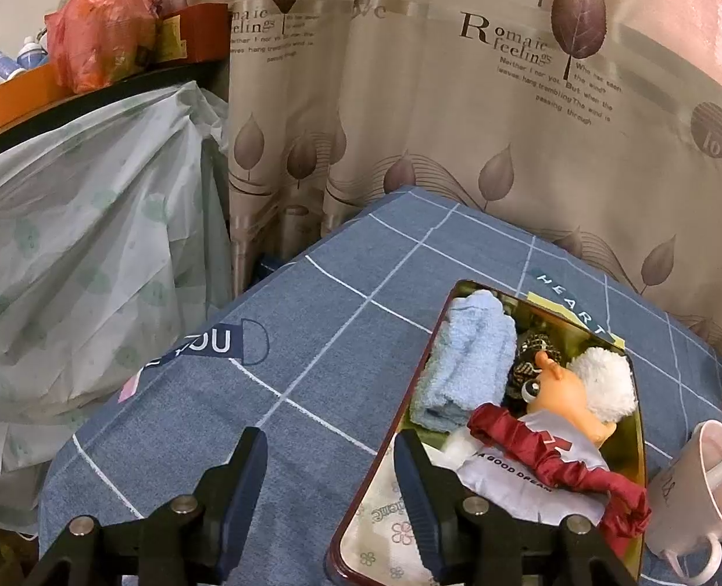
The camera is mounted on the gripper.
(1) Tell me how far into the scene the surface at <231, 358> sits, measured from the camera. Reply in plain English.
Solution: In camera coordinates, the surface at <231, 358> has a depth of 24.2 centimeters.
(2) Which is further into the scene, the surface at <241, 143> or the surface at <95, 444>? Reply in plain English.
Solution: Measured from the camera, the farther of the surface at <241, 143> and the surface at <95, 444> is the surface at <241, 143>.
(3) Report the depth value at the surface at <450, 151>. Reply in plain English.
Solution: From the lens, the surface at <450, 151> is about 49.2 centimeters away.
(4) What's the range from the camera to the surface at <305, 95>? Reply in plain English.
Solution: The camera is separated from the surface at <305, 95> by 53.6 centimeters.
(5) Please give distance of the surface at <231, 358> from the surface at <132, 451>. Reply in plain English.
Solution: Measured point to point, the surface at <231, 358> and the surface at <132, 451> are 9.8 centimeters apart.
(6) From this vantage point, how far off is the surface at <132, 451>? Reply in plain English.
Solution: Relative to the camera, the surface at <132, 451> sits at a depth of 17.3 centimeters.
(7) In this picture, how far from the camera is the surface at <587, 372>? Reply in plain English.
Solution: From where the picture was taken, the surface at <587, 372> is about 23.3 centimeters away.
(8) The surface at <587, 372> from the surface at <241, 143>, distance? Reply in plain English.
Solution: Going straight from the surface at <587, 372> to the surface at <241, 143> covers 52.6 centimeters.
